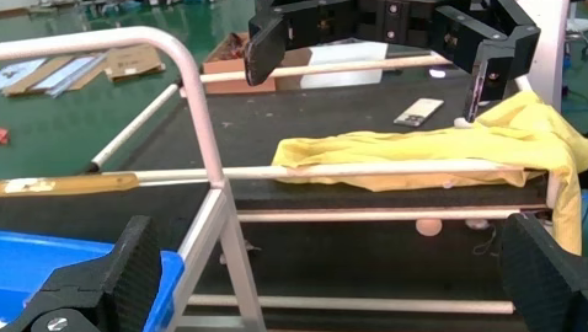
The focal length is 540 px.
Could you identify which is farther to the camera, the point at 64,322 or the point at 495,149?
the point at 495,149

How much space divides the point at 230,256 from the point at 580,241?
745 mm

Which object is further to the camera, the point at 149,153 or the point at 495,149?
the point at 149,153

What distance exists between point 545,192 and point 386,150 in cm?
35.0

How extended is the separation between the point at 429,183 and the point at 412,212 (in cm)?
8.0

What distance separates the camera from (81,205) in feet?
2.602

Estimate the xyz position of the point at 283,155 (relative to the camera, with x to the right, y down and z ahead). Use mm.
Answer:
(-24, -23, 1272)

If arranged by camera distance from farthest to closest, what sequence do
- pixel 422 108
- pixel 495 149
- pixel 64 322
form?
1. pixel 422 108
2. pixel 495 149
3. pixel 64 322

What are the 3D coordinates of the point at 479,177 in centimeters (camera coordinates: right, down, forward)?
(40.0, 2.6, 115.5)

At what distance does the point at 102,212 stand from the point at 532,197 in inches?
33.75

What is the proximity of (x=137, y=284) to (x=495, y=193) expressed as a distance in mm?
1117

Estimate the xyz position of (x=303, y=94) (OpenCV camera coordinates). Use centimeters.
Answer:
(3.2, -24.0, 183.6)

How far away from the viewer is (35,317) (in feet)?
0.353

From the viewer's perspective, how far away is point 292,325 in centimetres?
129.7

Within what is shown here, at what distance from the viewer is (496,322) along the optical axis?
1.250 m

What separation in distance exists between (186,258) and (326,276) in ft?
2.623

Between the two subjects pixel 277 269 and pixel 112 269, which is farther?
pixel 277 269

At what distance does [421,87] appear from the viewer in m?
1.775

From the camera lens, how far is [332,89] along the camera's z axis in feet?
6.095

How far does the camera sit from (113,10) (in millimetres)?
6342

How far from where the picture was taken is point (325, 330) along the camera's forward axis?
4.194 feet

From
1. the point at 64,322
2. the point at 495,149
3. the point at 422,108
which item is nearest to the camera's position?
the point at 64,322

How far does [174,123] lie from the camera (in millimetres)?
1818
